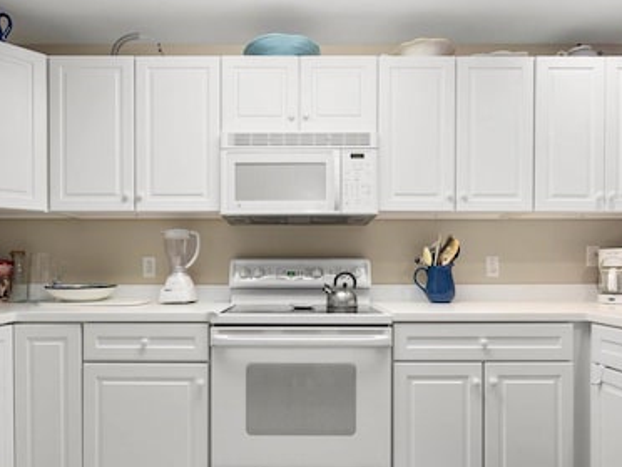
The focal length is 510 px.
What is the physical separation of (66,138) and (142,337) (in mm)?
1111

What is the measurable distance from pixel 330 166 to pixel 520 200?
99 centimetres

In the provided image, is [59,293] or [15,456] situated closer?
[15,456]

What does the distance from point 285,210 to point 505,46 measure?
165 cm

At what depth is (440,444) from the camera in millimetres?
2167

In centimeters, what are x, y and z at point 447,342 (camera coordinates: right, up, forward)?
(60, -48, 222)

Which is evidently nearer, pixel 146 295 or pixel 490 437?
pixel 490 437

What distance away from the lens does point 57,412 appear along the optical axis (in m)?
2.11

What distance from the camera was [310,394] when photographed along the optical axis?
7.01 feet

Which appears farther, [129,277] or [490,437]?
[129,277]

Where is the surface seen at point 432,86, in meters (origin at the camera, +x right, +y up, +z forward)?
(0.60, 0.72, 2.61)

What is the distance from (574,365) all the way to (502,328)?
0.35 m

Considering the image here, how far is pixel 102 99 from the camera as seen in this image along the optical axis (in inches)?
101

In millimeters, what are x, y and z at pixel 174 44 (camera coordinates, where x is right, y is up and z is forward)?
(-770, 1053, 2925)

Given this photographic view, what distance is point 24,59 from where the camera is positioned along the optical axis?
2469 millimetres

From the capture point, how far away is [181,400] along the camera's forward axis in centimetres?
213

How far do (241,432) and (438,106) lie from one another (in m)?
1.82

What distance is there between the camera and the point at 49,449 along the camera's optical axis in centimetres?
210

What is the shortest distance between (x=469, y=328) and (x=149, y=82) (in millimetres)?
1932

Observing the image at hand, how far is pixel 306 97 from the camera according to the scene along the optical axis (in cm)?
258

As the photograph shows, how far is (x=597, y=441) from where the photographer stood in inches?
82.6
